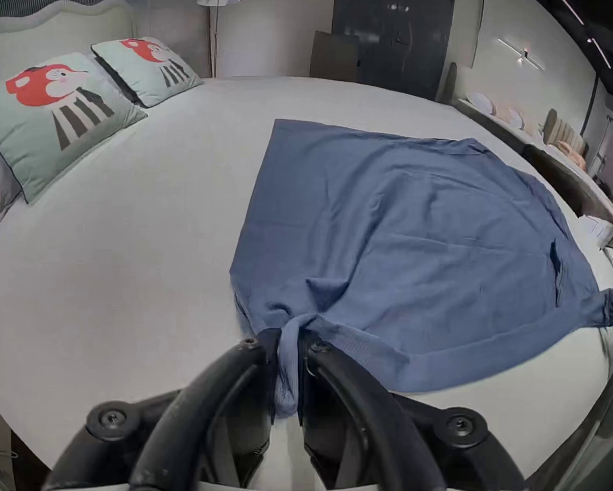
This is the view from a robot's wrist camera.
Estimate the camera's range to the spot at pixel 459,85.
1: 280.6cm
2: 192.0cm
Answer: 2: 192.0cm
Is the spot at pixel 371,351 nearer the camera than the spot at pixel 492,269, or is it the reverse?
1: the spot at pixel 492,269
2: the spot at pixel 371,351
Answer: 2: the spot at pixel 371,351
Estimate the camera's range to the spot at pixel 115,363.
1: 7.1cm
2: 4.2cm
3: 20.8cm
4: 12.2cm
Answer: 4: 12.2cm
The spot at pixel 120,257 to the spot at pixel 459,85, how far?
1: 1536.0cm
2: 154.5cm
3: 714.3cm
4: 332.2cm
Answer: 4: 332.2cm
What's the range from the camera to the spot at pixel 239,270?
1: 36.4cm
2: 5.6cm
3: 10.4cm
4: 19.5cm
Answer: 4: 19.5cm
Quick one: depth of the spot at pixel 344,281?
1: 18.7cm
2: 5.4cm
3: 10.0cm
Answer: 1: 18.7cm
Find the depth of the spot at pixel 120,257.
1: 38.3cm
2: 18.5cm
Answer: 2: 18.5cm
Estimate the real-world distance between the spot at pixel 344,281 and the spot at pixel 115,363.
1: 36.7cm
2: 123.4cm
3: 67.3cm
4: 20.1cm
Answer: 4: 20.1cm
